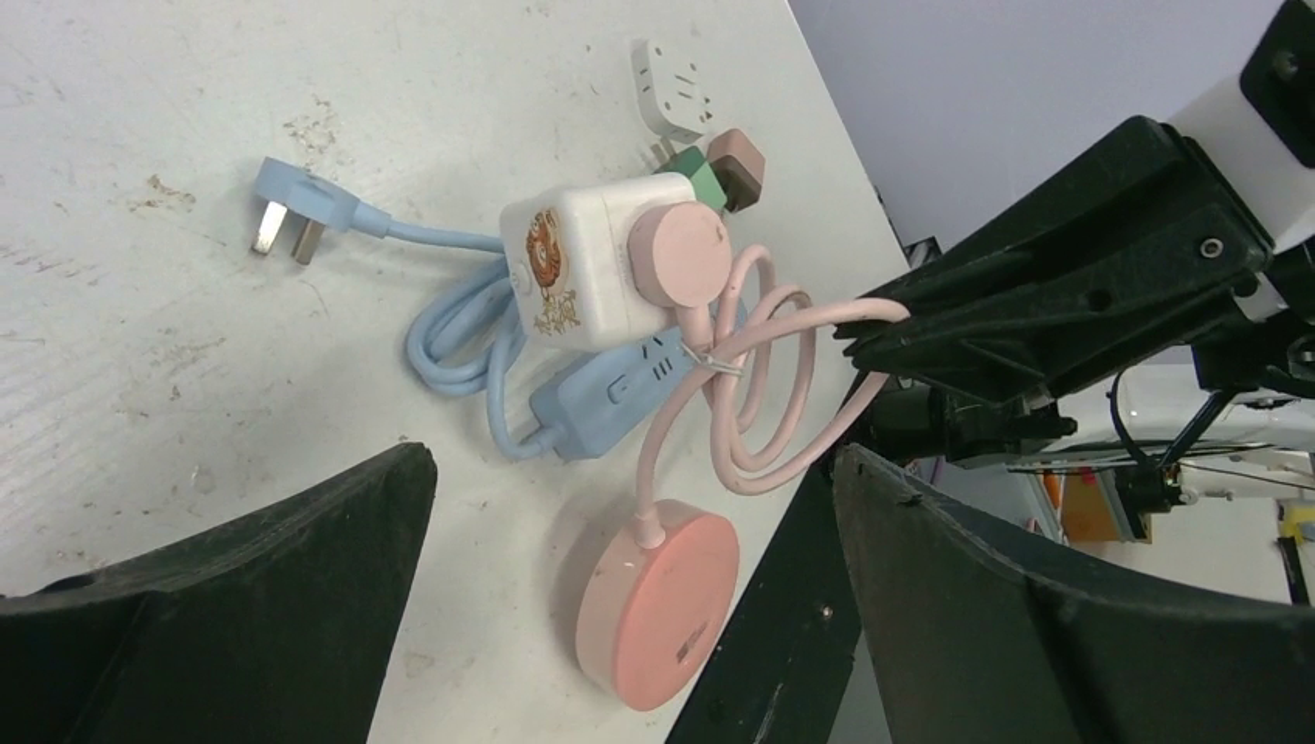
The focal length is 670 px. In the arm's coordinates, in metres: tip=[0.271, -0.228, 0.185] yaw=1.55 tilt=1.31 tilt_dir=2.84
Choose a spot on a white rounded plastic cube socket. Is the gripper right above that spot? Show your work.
White rounded plastic cube socket: pixel (586, 313)
Where the gripper would land: (328, 511)
Offset right in the image ≈ 0.032 m
Offset up in the image ≈ 0.062 m
Image right, in the arm's axes = (cos(yaw), sin(yaw)) = (cos(1.55), sin(1.55)) = (0.021, 1.000)
Image up, in the arm's axes = (-sin(yaw), cos(yaw)) = (-1.000, 0.021)
Move = offset right × image right + offset up × image up = 0.032 × (0.021, 1.000) + 0.062 × (-1.000, 0.021) = (-0.061, 0.033) m
New position = tip + move = (0.271, -0.228) + (-0.061, 0.033) = (0.210, -0.195) m
Length of the move = √((-0.061)² + 0.033²) = 0.069 m
Lined up (within 0.02 m)? 0.069 ≥ 0.02, so no
